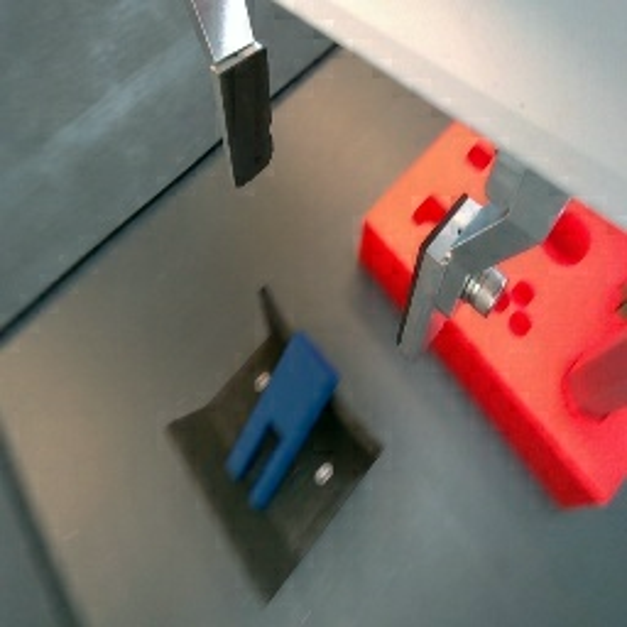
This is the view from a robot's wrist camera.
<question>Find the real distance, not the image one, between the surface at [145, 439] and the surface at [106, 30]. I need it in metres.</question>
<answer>0.283</answer>
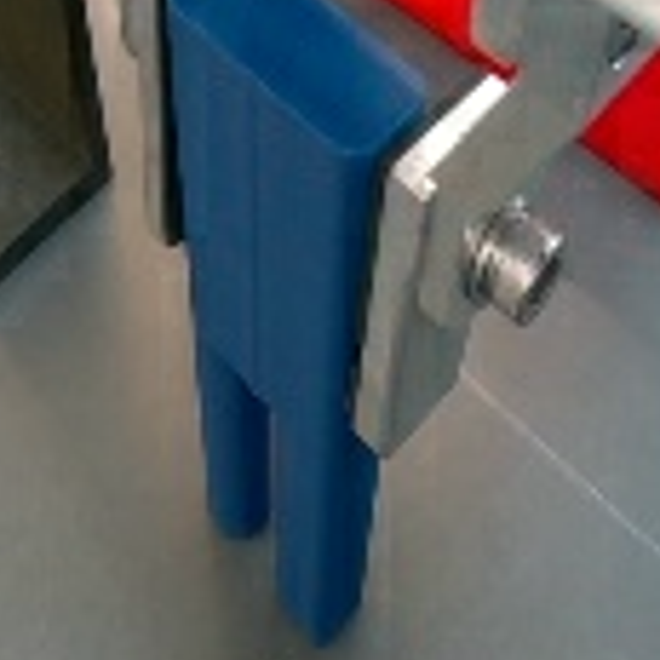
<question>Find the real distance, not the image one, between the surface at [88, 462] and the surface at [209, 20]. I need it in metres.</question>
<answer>0.105</answer>
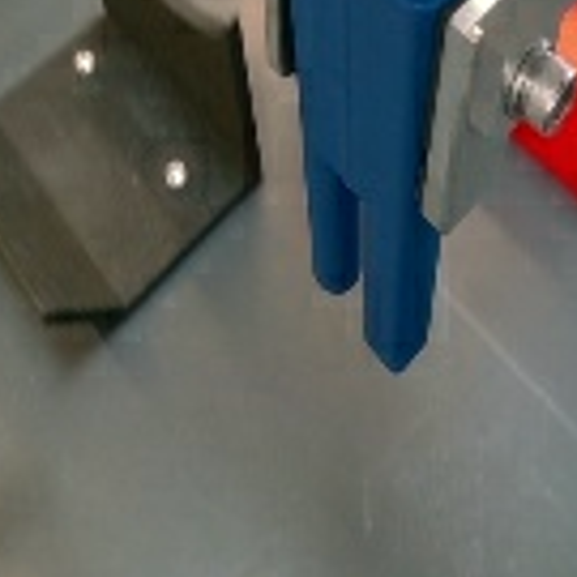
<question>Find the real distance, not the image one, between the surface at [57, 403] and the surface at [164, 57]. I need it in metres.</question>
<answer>0.127</answer>
